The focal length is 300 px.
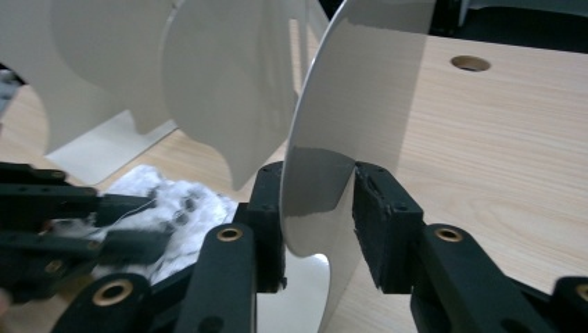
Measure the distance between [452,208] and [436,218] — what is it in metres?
0.018

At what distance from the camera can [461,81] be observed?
1.230 ft

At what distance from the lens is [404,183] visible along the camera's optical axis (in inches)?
9.99

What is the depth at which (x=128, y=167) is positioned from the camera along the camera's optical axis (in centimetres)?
28.7

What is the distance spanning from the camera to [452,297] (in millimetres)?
54

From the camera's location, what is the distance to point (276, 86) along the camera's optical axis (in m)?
0.235

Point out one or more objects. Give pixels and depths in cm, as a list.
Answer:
- cloth (180, 208): 19.6 cm

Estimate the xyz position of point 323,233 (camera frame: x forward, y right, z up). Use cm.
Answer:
(11.3, 1.1, -2.5)

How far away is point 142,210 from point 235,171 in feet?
0.241

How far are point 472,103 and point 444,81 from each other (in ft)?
0.183

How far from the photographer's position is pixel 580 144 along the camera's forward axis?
278 millimetres

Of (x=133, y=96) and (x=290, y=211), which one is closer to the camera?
(x=290, y=211)

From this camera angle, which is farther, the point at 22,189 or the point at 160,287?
the point at 22,189

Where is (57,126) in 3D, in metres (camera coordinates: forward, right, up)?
(0.311, -0.245, 0.041)

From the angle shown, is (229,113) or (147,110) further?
(147,110)

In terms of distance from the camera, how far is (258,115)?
236mm

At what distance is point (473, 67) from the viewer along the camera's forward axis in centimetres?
40.7

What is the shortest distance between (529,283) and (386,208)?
0.176 metres
